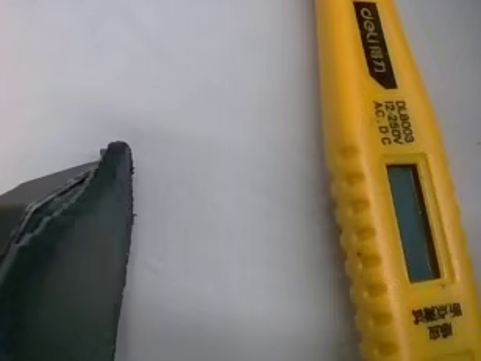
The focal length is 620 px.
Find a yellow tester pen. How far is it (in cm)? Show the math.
Location: (400, 232)
Edges: (332, 181), (443, 156)
Span in the image = sqrt((443 - 332)^2 + (181 - 156)^2) = 114 px
Physical span: about 1.7 cm
Depth = focal length * physical span / span in the image = 620 * 1.7 / 114 = 9.2 cm
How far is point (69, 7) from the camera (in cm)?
11.0
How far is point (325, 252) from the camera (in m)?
0.098
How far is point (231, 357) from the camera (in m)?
0.094
